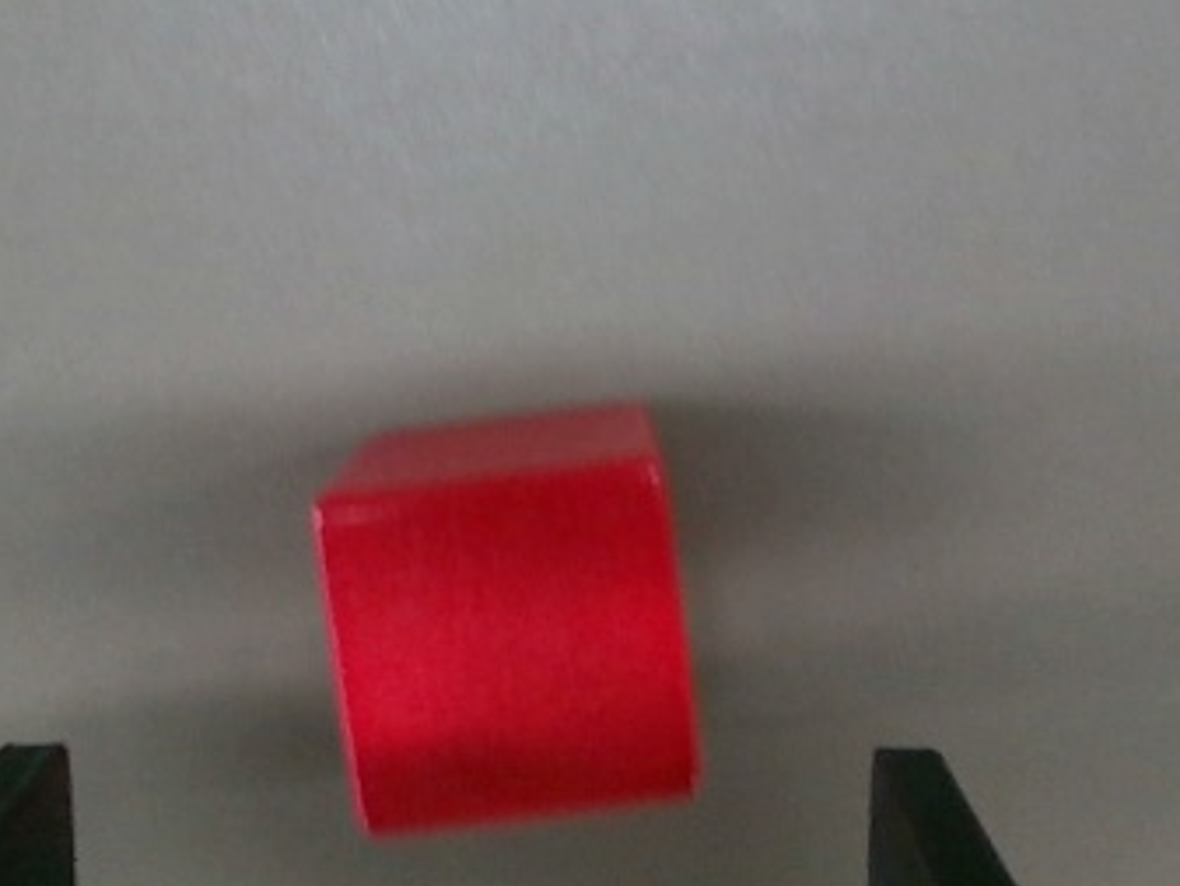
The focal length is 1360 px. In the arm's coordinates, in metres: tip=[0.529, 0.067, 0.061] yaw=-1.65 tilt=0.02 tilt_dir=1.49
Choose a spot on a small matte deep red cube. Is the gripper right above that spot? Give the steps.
Small matte deep red cube: pixel (498, 551)
Going straight down, the gripper lands at: (487, 710)
Offset right in the image ~ 0.001 m
Offset up in the image ~ 0.022 m
Image right, in the arm's axes = (cos(yaw), sin(yaw)) = (cos(-1.65), sin(-1.65)) = (-0.079, -0.997)
Image up, in the arm's axes = (-sin(yaw), cos(yaw)) = (0.997, -0.079)
Move = offset right * image right + offset up * image up = 0.001 * (-0.079, -0.997) + 0.022 * (0.997, -0.079) = (0.022, -0.003) m
New position = tip + move = (0.529, 0.067) + (0.022, -0.003) = (0.551, 0.064) m
Distance to move = sqrt(0.022**2 + (-0.003)**2) = 0.022 m
Lined up (within 0.02 m)? 0.022 >= 0.02, so no
